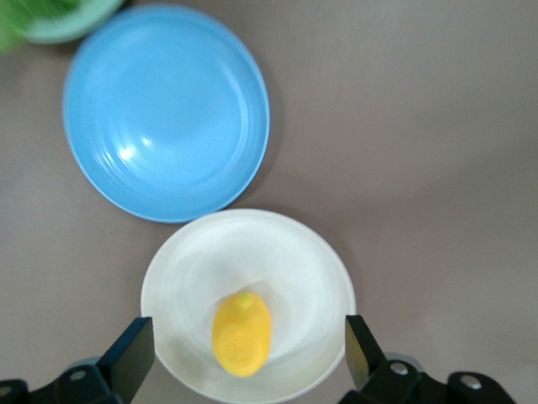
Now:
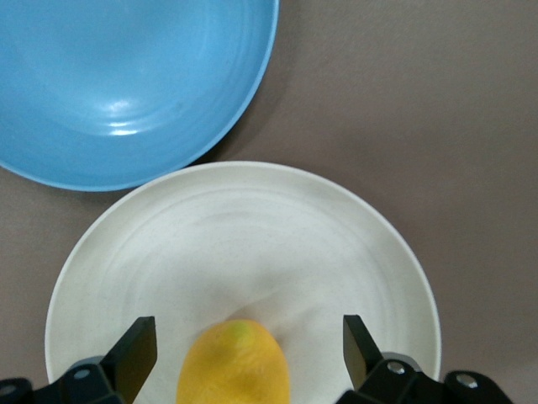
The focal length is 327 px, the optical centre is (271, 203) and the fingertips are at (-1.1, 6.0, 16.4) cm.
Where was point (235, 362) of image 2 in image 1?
[243, 313]
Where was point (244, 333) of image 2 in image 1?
[247, 299]
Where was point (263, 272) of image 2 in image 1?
[259, 266]
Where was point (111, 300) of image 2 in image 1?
[173, 278]
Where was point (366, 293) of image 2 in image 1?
[318, 279]
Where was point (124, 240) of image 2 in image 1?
[181, 247]
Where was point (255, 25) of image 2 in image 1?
[257, 129]
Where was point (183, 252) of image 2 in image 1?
[214, 253]
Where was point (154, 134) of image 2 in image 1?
[199, 189]
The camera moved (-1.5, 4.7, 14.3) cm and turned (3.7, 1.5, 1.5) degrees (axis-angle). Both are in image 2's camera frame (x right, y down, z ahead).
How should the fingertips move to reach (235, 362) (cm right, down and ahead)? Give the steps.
Same point in image 1: (243, 313)
Lens distortion: small
Corrected for the turn = (243, 313) rotated by (-3.7, -1.5, -1.5) degrees = (237, 338)
Parallax in y = 338 − 362 = -24 px
Pixels from centre = 338 − 203 = 135 px
Depth = (focal length × move down − pixels from centre × move ahead) ÷ parallax = (327 × 4.7 − 135 × 14.3) ÷ (-24) = (1536.9 − 1930.5) ÷ (-24) = -393.6 ÷ (-24) = 16.4 cm
Right of the camera = (x − centre x) × depth ÷ focal length = (235 − 271) × 16.4 ÷ 327 = -1.8 cm
Down from the camera = (y − centre y) × depth ÷ focal length = (362 − 203) × 16.4 ÷ 327 = 8.0 cm
From the fingertips = (right, down, depth) − fingertips = (-1.8, 8.0, 16.4) − (-1.1, 6.0, 16.4) = (-0.7, 2.0, 0.0) cm
Would closing now pinch that exact spot? no
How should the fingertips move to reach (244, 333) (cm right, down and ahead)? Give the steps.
Same point in image 1: (247, 299)
Lens distortion: small
Corrected for the turn = (247, 299) rotated by (-3.7, -1.5, -1.5) degrees = (241, 323)
Parallax in y = 323 − 333 = -10 px
Pixels from centre = 323 − 203 = 120 px
Depth = (focal length × move down − pixels from centre × move ahead) ÷ parallax = (327 × 4.7 − 120 × 14.3) ÷ (-10) = (1536.9 − 1716) ÷ (-10) = -179.1 ÷ (-10) = 17.9 cm
Right of the camera = (x − centre x) × depth ÷ focal length = (244 − 271) × 17.9 ÷ 327 = -1.5 cm
Down from the camera = (y − centre y) × depth ÷ focal length = (333 − 203) × 17.9 ÷ 327 = 7.1 cm
From the fingertips = (right, down, depth) − fingertips = (-1.5, 7.1, 17.9) − (-1.1, 6.0, 16.4) = (-0.4, 1.1, 1.5) cm
Would closing now pinch that exact spot? maybe
